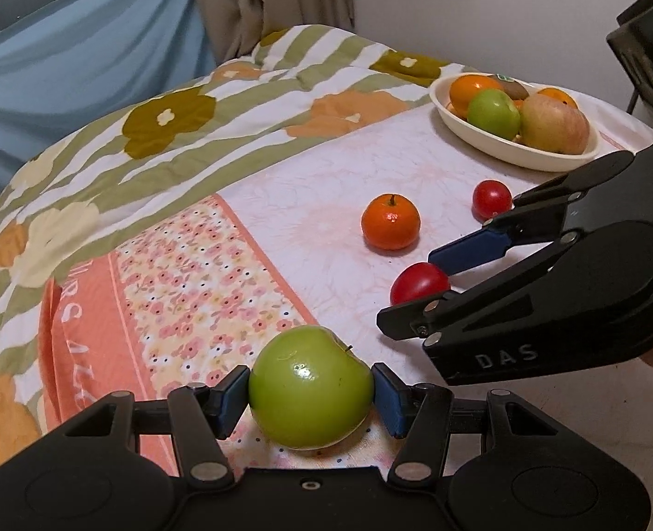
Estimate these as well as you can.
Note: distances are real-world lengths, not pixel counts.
How far is it from the point at (351,105) over to the point at (578,488)? Tell me briefly.
My estimate is 0.815 m.
how far apart the green apple at (310,387) and the cream bowl at (476,133)
Tell me briefly.
About 0.263 m, straight-line.
Compute the depth of the green apple at (310,387) in camera coordinates. Tell me briefly.
The green apple at (310,387) sits about 0.121 m away.
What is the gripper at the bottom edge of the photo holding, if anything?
It is holding a green apple between its two fingers.
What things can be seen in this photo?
There is a green apple, a small orange citrus fruit, two small round red fruits, a pale bowl of fruit, patterned fabrics and two black grippers.
Of the cream bowl at (476,133) and the point at (457,113), which has the smaller depth? Tell me briefly.
The cream bowl at (476,133) is in front.
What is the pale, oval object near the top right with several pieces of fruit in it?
A fruit bowl
